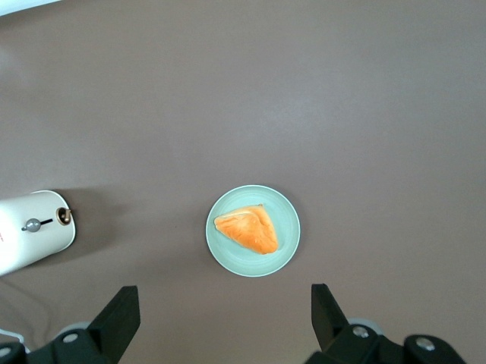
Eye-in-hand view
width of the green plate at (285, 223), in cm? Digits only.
20
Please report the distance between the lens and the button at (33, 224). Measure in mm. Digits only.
502
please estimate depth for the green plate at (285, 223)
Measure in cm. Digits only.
63
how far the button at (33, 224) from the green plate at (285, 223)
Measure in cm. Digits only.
47
